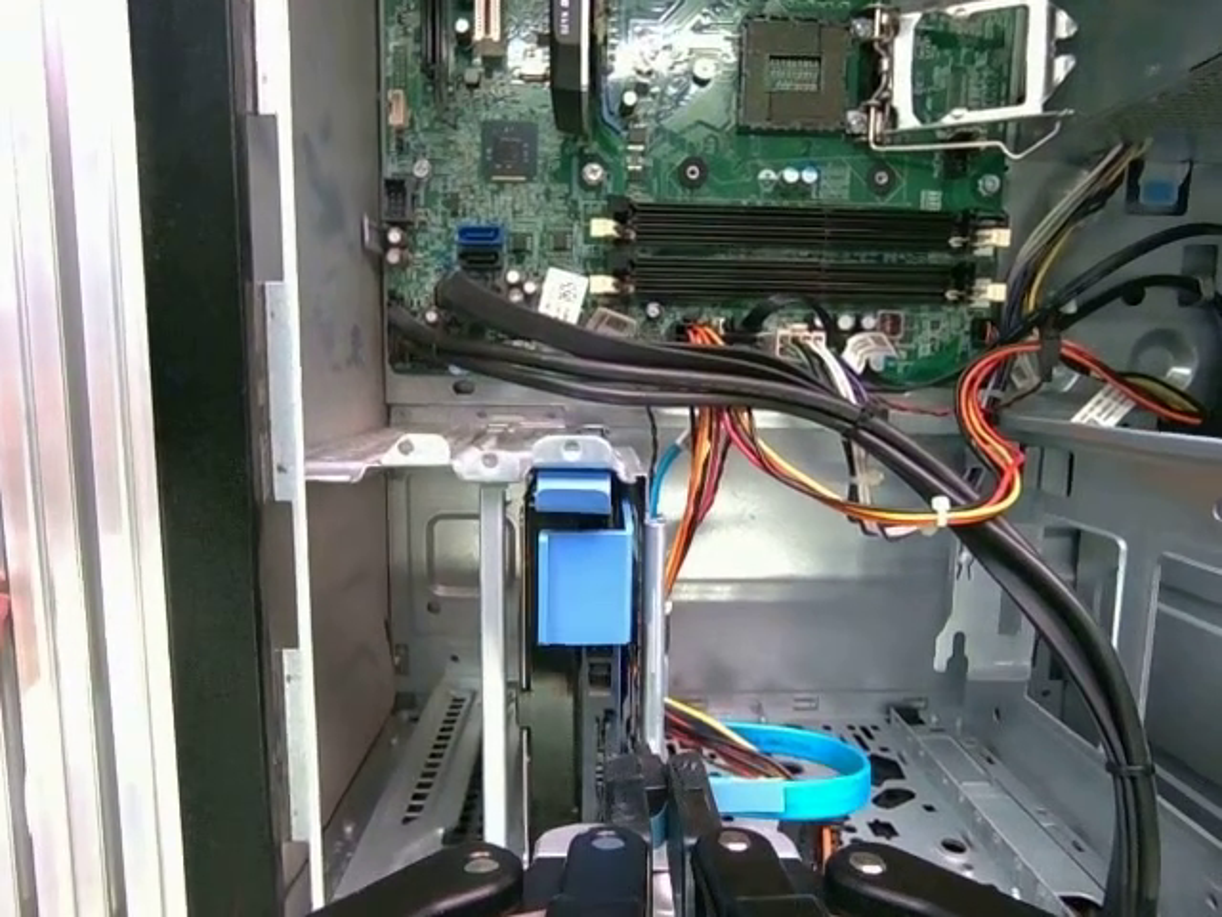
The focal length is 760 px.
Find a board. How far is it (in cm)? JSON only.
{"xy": [478, 144], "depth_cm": 29.2}
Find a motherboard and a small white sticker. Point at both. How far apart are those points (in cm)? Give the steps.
Motherboard: pixel (646, 167), depth ≈ 29.5 cm
Small white sticker: pixel (562, 297), depth ≈ 23.3 cm
Difference in the image plane ≈ 7.1 cm
Depth difference = 29.5 - 23.3 = 6.2 cm
Straight-line distance = √(difference in the image plane² + depth difference²) = √(7.1² + 6.2²) = 9.4 cm
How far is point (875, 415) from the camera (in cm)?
24.8
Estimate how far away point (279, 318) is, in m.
0.154
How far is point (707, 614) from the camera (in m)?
0.339
